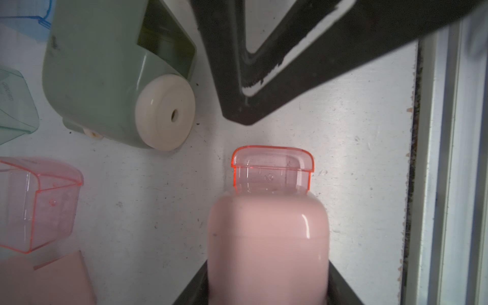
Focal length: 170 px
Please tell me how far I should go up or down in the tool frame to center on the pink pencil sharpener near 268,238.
Up by 3.2 cm
